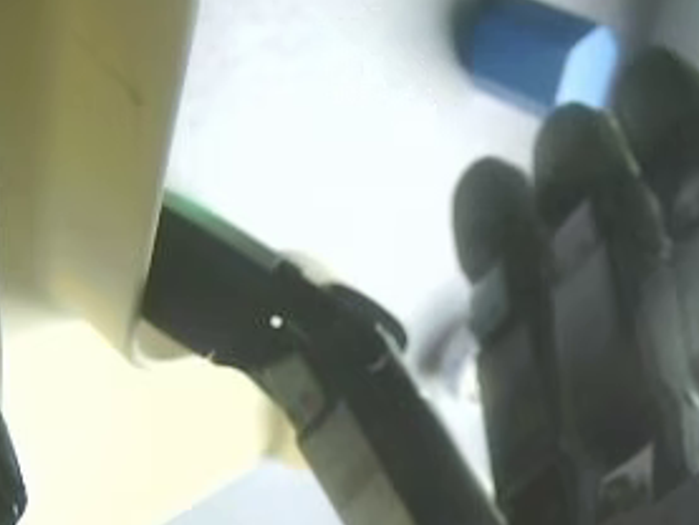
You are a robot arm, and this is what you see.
Check: the spot at <427, 109> nearer than 100 mm to camera? (yes/no)

No.

How much distance separates the camera from the spot at <200, 79> (mm)?

197 mm.

How far back from the lens is the spot at <246, 518> (mm)?

270 mm.

What depth would a depth sensor at the camera report for the spot at <430, 155> (mm)?

269 mm.

Length of the straight line joining the spot at <246, 518> and the spot at <445, 180> (mm)?

130 mm.

What's the camera depth reading for the spot at <384, 6> (mm)?

229 mm.

Work out how far the spot at <447, 61> is from the camera's viewpoint. (in mm)

258 mm.

